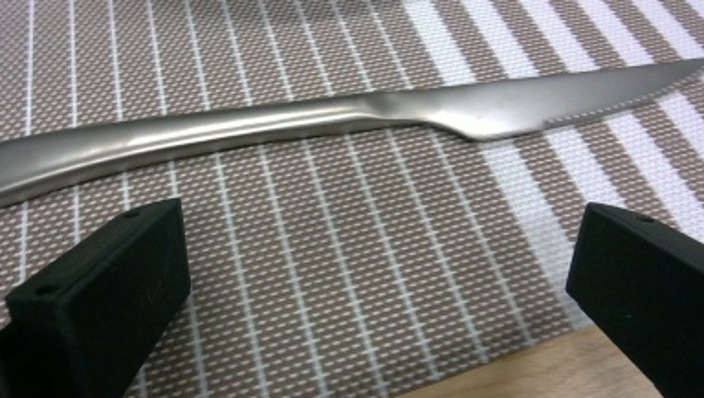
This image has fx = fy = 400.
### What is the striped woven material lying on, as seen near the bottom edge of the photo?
A wooden surface

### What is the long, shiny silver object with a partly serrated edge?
It is a metal table knife.

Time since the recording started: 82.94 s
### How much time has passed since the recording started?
82.94 s

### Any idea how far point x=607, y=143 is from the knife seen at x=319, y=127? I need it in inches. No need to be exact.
4

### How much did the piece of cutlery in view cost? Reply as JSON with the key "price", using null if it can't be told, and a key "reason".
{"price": null, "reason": "The photo does not show what it cost."}

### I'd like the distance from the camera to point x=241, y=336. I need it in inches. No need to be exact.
4

